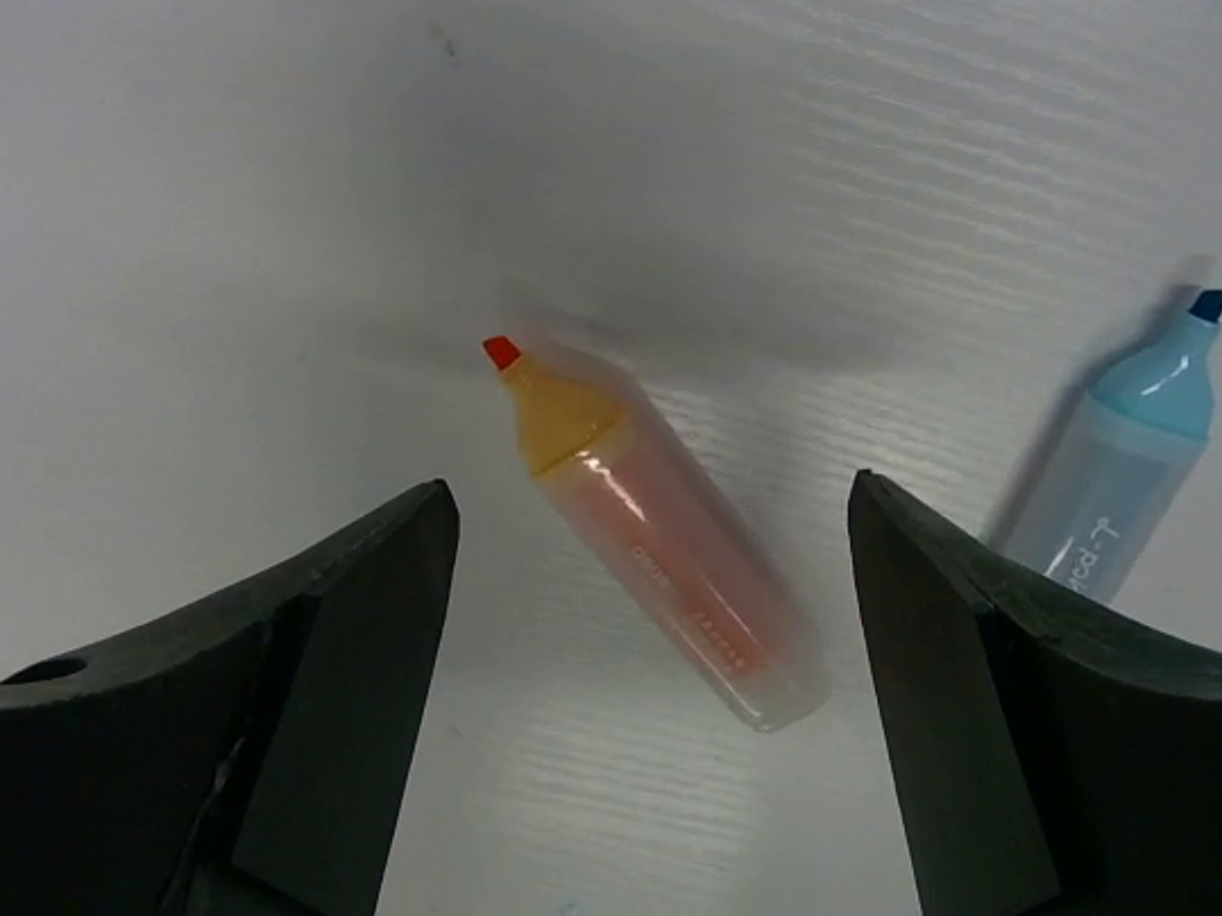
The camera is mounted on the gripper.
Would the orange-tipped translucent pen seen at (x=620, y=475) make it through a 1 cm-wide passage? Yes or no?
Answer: no
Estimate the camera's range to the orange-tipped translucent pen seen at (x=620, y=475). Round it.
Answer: Around 17 cm.
